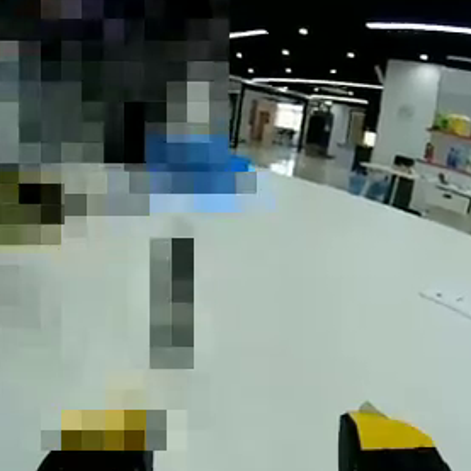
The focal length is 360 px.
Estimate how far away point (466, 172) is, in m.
3.466
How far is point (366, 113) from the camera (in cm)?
515.0
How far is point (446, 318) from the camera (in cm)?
41.4
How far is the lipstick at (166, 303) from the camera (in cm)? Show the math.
Actual size ≈ 4.5 cm
Edge pixels: (151, 303), (193, 303)
Size in pixels = 193 - 151 = 42 px
Distance from the camera = focal length * actual size / size in pixels = 360 * 4.5 / 42 = 38.6 cm
